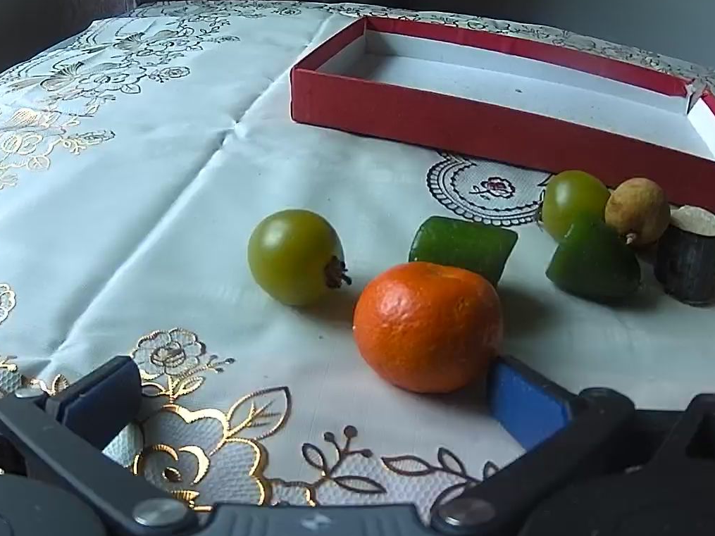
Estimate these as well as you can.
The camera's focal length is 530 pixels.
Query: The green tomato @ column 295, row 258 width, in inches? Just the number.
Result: 1.3
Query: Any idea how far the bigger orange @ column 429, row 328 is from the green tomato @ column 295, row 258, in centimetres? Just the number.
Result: 5.5
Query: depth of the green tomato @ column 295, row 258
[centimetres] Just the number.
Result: 17.4
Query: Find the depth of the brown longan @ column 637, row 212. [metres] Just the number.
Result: 0.184
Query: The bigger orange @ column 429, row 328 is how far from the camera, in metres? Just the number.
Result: 0.136
